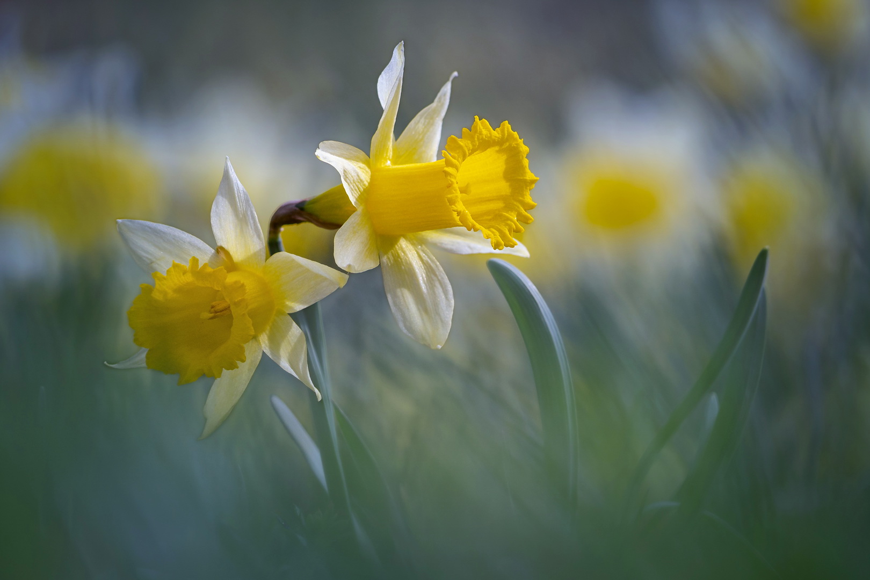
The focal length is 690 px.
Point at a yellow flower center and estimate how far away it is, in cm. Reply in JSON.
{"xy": [457, 189], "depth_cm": 13.2}
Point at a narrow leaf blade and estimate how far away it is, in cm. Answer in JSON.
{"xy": [545, 372], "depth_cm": 12.4}
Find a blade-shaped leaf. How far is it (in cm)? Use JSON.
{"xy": [710, 368], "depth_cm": 12.1}
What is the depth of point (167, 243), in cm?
12.1
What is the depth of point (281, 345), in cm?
12.1
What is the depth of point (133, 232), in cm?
12.0
